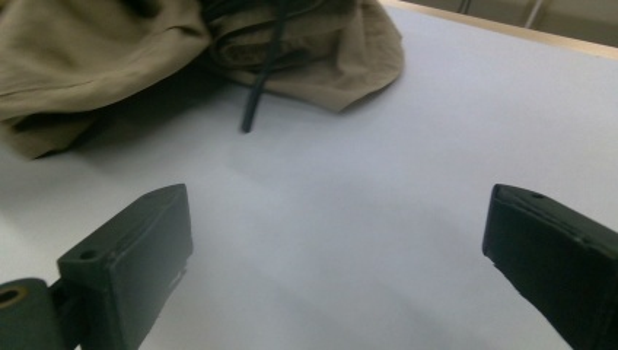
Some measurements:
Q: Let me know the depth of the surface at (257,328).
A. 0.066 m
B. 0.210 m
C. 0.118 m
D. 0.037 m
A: C
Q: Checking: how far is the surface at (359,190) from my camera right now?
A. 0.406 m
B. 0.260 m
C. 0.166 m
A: C
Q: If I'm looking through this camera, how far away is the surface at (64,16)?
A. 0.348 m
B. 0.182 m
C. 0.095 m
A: B
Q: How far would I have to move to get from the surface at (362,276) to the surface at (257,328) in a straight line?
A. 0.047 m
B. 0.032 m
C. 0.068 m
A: A
